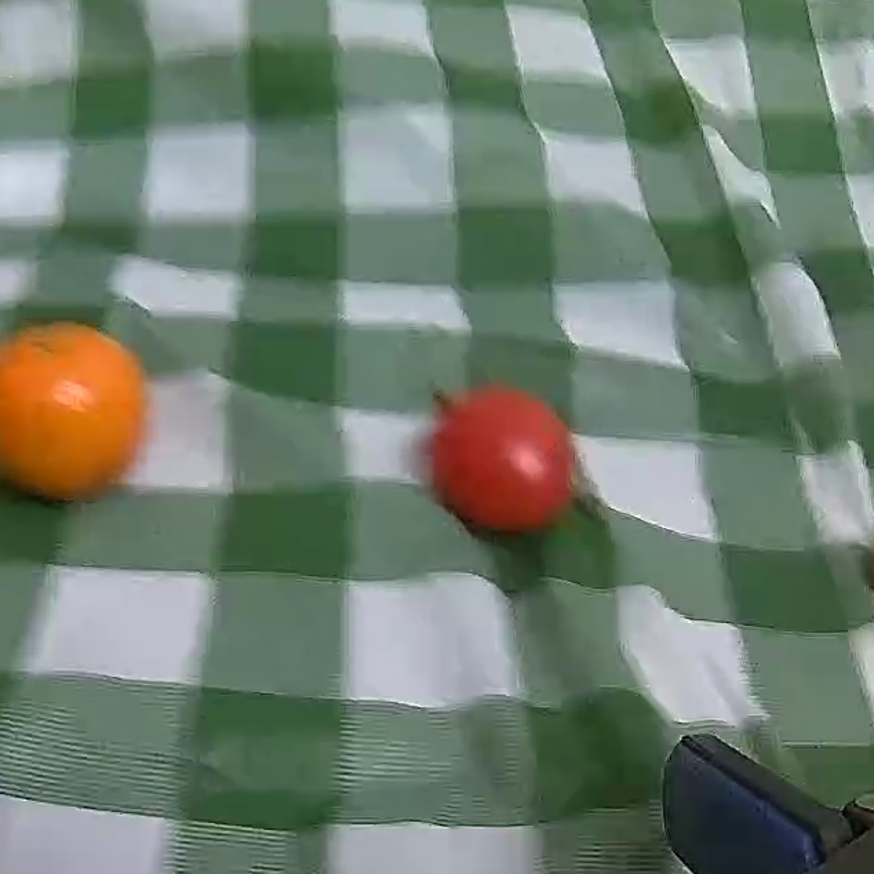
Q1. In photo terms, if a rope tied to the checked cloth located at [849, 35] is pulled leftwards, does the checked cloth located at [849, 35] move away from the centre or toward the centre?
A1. toward the centre

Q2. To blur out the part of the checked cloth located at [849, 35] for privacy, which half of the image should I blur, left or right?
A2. right

